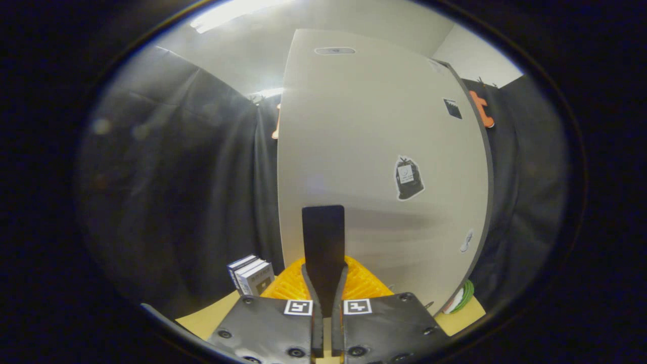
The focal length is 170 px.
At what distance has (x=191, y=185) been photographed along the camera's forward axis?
513 mm

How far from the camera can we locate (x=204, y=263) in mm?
489

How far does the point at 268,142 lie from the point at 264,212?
470 mm

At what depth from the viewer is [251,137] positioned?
926mm

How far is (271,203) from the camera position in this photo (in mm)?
884

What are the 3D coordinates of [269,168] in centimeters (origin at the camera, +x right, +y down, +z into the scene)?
(-33.9, -13.2, 90.1)

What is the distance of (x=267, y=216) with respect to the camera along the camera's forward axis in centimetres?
88.3

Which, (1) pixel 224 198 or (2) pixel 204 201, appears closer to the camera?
(2) pixel 204 201

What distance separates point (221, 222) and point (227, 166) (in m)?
0.33

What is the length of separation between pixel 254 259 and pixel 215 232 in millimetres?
259

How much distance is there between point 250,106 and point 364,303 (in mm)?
1218

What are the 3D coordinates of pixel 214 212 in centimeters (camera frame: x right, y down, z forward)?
(-52.3, 12.6, 62.2)

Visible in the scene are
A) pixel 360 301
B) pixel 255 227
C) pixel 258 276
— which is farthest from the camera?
pixel 255 227

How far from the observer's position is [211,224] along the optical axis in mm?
592

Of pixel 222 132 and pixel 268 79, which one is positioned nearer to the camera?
pixel 222 132

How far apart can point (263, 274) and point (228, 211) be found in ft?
1.33

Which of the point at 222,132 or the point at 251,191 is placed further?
the point at 251,191

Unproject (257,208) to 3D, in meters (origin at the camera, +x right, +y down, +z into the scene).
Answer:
(-0.415, 0.129, 0.897)

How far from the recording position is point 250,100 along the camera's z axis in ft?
2.93

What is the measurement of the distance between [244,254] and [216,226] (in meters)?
0.25

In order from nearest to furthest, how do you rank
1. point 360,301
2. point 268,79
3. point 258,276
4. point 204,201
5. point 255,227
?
point 360,301
point 258,276
point 204,201
point 255,227
point 268,79

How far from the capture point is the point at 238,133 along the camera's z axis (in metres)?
0.81

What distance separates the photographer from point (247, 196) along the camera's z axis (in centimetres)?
85.7
